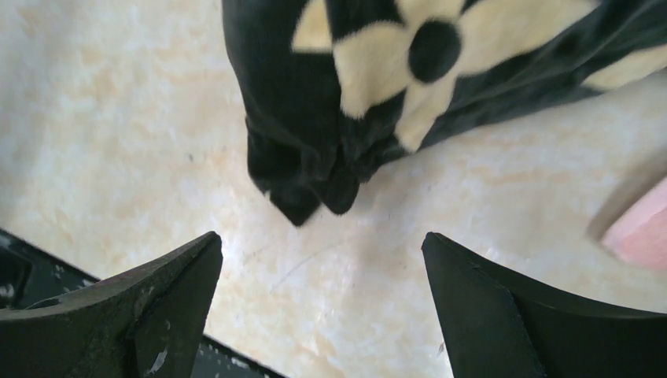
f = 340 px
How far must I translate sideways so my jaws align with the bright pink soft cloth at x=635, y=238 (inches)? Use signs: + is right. 9.3
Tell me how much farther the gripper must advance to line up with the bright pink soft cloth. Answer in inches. 2.3
